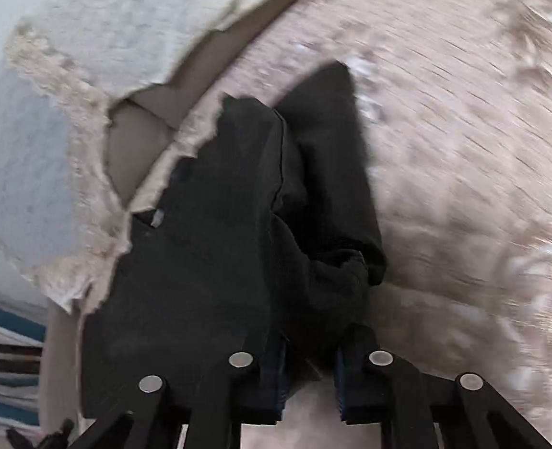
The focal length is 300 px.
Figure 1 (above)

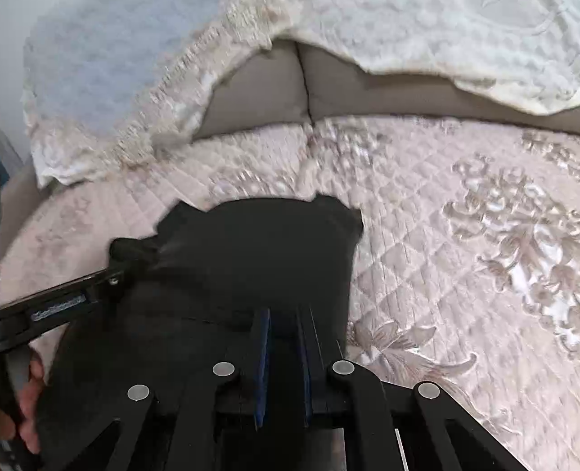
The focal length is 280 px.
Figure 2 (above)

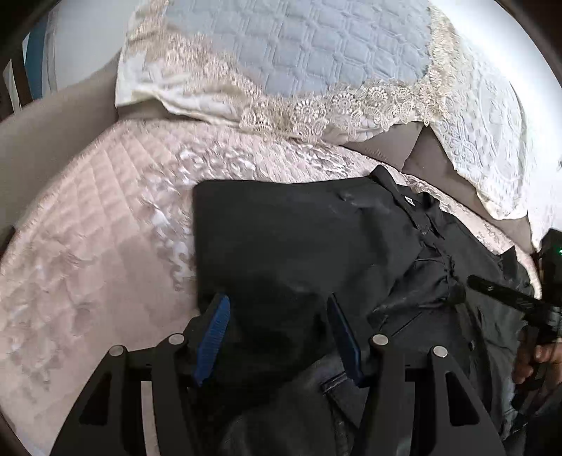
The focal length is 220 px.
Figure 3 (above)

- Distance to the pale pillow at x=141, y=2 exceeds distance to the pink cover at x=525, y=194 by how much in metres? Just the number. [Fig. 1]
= 0.264
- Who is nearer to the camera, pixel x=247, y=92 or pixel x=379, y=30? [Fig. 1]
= pixel x=379, y=30
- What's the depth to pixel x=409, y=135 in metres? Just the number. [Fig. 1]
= 0.146
